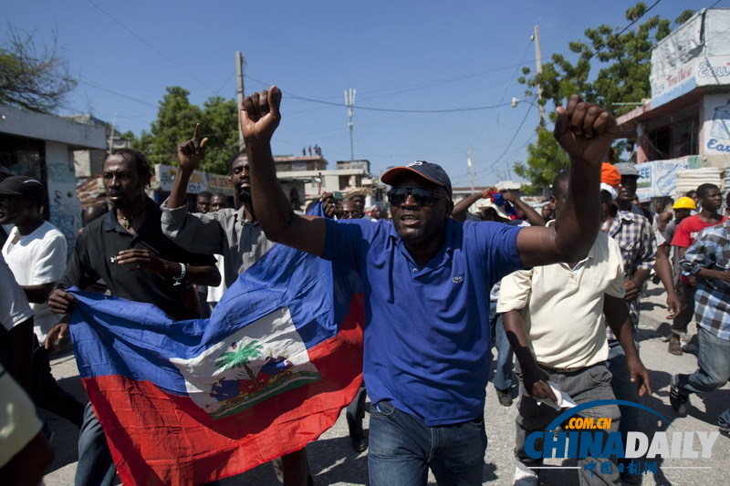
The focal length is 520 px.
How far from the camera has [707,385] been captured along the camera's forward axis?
166 inches

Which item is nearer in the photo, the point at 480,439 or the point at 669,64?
the point at 480,439

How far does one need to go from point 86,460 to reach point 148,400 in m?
0.42

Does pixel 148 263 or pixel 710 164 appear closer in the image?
pixel 148 263

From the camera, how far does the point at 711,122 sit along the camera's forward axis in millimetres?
13953

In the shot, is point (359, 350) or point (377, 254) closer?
point (377, 254)

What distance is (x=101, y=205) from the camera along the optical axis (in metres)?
8.62

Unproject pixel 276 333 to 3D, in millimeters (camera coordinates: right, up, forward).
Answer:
(-519, -527, 3023)

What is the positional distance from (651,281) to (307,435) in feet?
38.5

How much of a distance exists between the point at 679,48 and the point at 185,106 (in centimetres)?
2784

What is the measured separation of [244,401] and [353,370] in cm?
68

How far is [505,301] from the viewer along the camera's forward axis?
303 centimetres

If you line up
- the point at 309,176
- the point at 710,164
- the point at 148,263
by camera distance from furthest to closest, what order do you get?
the point at 309,176 > the point at 710,164 > the point at 148,263

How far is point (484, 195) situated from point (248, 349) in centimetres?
379

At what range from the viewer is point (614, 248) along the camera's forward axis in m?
3.10

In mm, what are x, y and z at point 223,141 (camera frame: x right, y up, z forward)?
(-9279, 6624, 33875)

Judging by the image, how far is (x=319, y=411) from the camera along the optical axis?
3104 millimetres

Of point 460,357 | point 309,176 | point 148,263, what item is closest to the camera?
point 460,357

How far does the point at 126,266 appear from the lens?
9.12ft

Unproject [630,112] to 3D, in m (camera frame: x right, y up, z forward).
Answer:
(9.54, 4.68, 18.58)

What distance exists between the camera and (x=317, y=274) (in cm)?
307

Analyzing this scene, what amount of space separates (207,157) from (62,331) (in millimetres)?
32813

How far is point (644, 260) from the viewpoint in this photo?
4.30 metres
